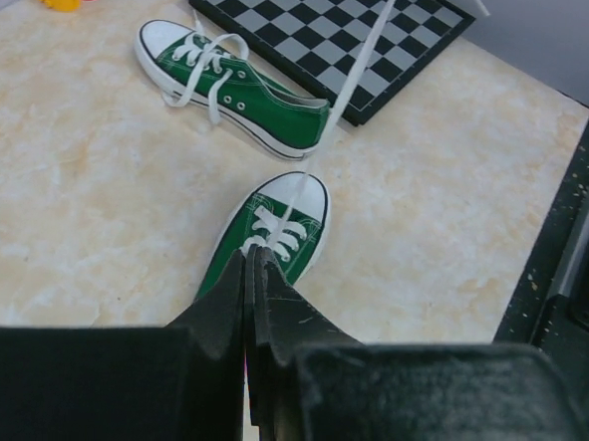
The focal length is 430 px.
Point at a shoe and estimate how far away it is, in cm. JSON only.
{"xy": [200, 75], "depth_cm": 49.1}
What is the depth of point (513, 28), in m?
0.665
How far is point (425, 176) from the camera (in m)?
0.517
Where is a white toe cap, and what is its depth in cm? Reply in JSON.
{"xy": [162, 32], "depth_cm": 51.7}
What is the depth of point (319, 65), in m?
0.558
